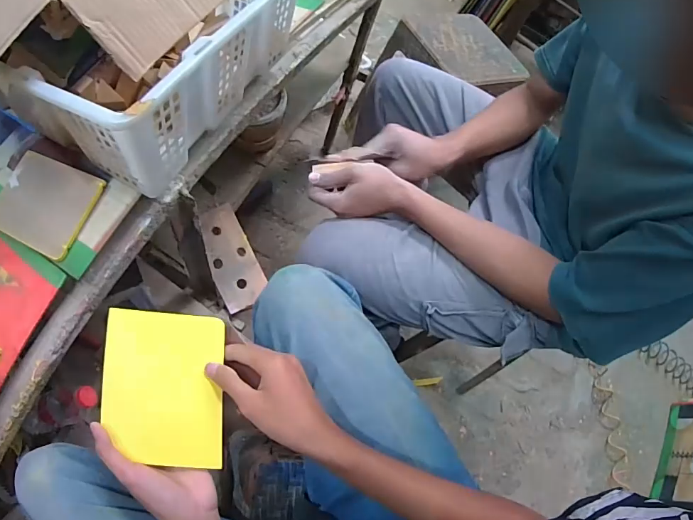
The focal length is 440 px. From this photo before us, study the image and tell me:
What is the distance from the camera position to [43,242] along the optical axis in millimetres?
411

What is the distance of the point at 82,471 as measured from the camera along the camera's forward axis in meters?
0.347

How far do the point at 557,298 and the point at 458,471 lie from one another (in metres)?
0.220

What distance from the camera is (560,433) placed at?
1151 mm

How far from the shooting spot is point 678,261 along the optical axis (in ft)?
1.072

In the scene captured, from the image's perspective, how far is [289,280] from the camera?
45.9cm

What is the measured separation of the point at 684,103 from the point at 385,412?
17.28 inches

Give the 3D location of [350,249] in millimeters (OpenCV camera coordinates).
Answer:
(4, -12, 526)

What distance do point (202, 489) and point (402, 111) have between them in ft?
2.172

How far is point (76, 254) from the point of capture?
42.1cm

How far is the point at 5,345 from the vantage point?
362 mm

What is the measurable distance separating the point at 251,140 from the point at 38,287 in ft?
1.783

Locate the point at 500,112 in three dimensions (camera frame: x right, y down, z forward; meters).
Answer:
(0.235, -0.220, 0.608)

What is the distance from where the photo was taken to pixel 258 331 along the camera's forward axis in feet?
1.506

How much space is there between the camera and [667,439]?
3.833 feet

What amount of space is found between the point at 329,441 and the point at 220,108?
398 millimetres

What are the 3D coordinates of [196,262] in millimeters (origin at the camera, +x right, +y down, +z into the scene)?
(-234, 4, 660)

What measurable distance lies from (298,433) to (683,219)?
15.80 inches
